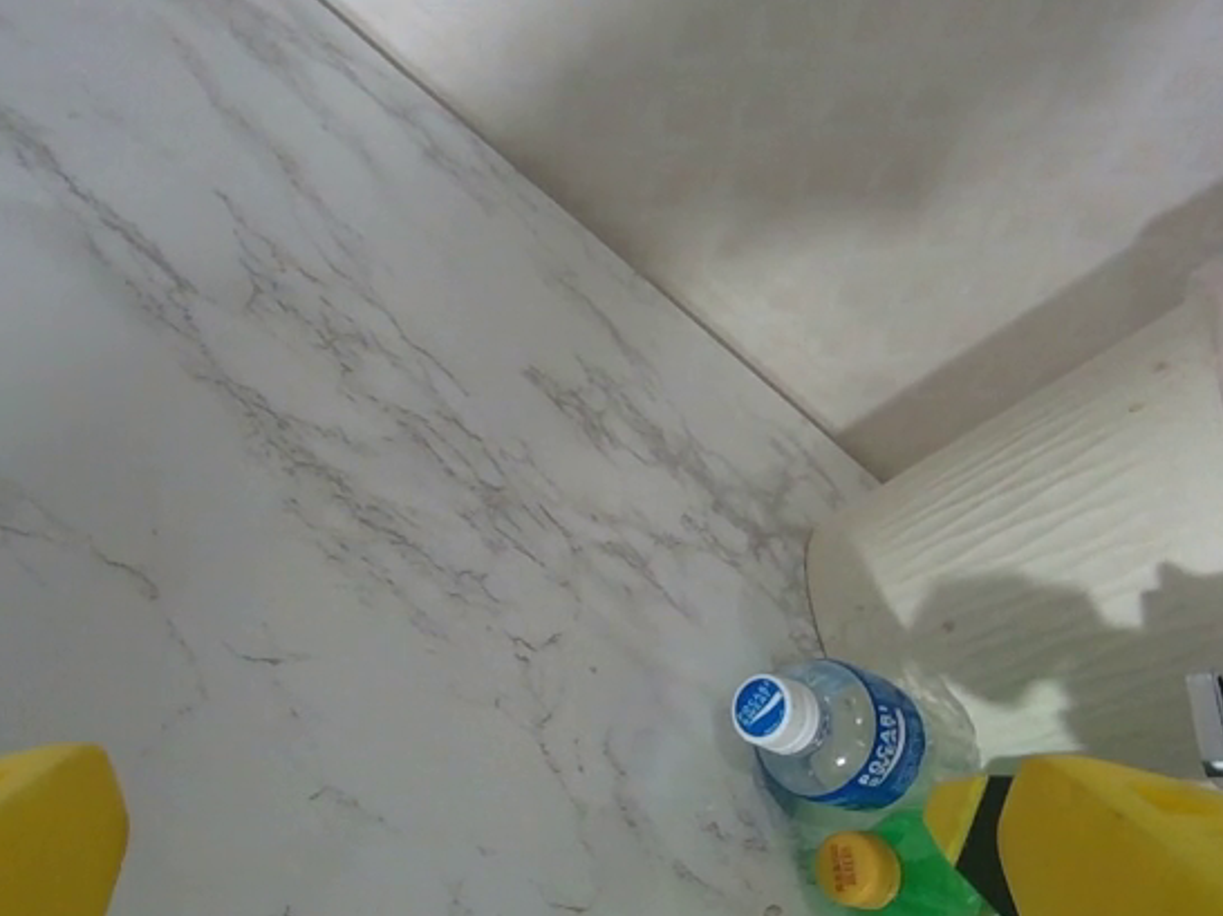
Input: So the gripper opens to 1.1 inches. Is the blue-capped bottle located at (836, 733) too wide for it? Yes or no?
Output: Yes.
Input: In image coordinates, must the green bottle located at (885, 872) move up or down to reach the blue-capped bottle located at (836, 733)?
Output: Up.
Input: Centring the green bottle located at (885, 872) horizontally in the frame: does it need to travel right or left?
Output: Left.
